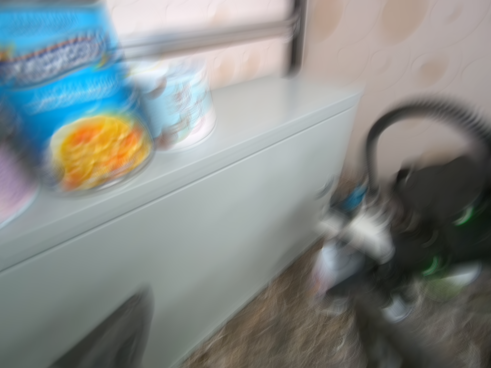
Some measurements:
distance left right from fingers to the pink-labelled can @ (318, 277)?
Approximately 4.4 inches right.
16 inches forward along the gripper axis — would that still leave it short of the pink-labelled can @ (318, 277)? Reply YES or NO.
NO
